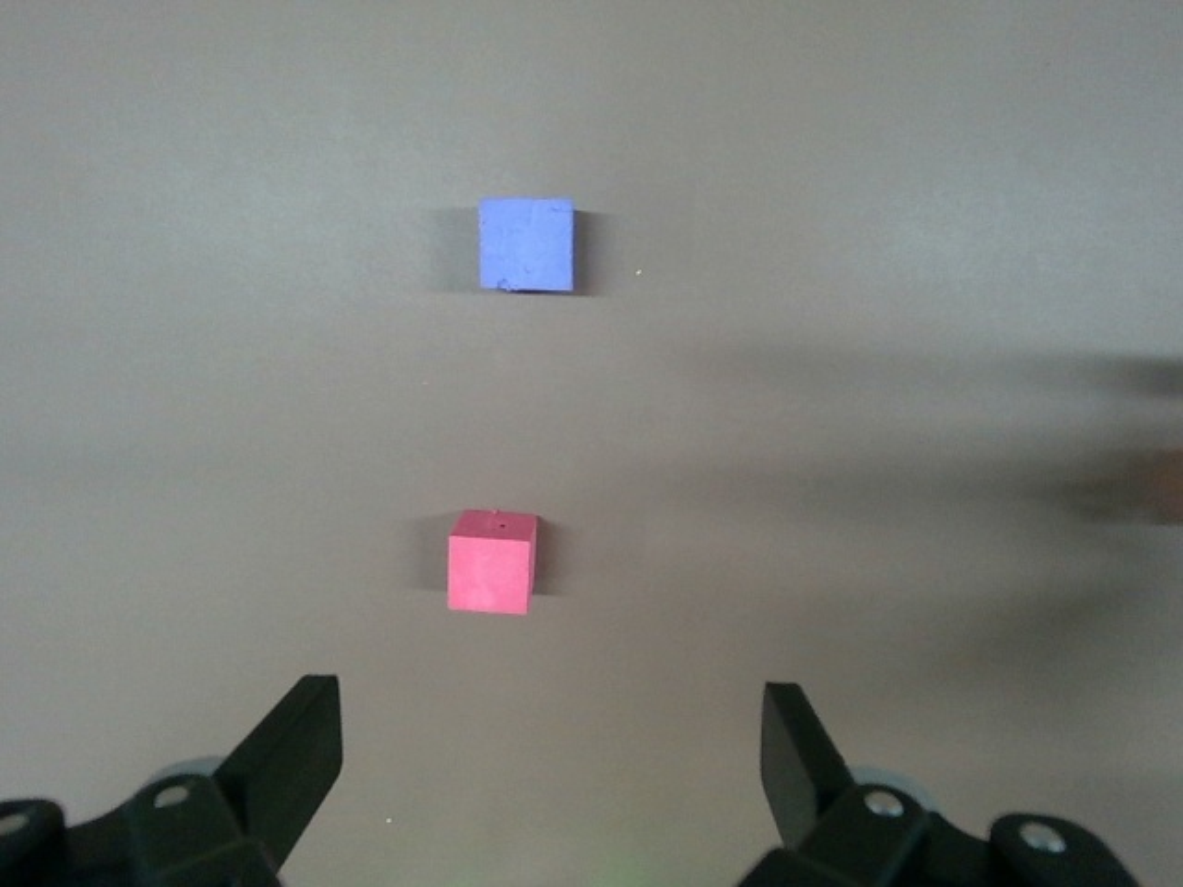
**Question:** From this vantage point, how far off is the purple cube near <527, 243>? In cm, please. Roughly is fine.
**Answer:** About 48 centimetres

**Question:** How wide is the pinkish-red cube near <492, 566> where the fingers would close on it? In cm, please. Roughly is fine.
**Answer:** About 6 centimetres

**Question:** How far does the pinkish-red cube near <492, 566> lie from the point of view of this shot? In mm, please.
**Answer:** About 530 millimetres

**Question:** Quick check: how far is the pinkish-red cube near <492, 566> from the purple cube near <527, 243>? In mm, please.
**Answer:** About 232 millimetres

